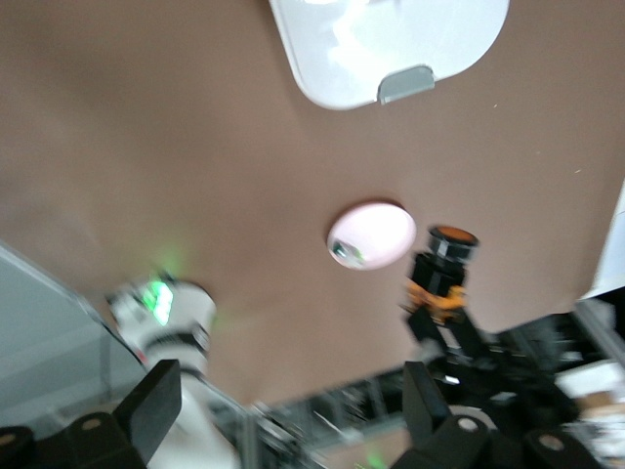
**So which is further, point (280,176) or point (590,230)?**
That's point (590,230).

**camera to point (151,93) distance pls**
The camera is 54 cm from point (151,93).

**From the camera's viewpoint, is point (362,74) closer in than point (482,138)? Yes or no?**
yes

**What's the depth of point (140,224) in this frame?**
Somewhere near 70 cm.

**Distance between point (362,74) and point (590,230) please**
roughly 84 cm

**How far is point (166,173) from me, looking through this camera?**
Depth: 63 cm.

